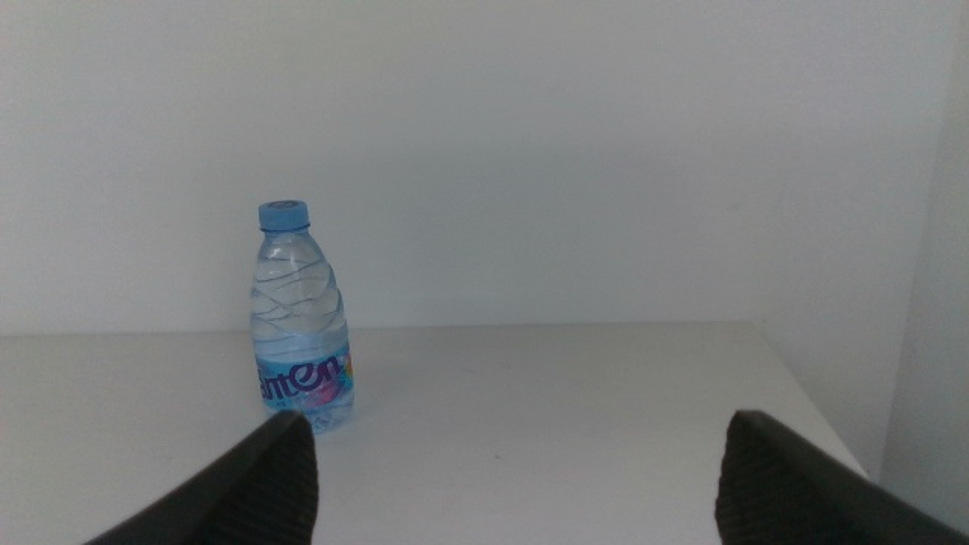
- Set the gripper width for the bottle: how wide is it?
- about 63 millimetres
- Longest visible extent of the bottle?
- about 165 millimetres
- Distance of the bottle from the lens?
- about 465 millimetres
